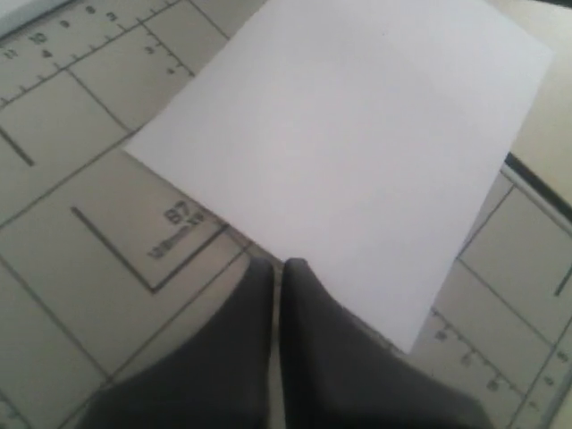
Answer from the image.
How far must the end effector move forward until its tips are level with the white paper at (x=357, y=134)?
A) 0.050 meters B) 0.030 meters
A)

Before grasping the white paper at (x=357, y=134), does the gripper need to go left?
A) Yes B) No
B)

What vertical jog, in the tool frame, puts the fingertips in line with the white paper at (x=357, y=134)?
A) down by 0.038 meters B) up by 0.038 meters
B)

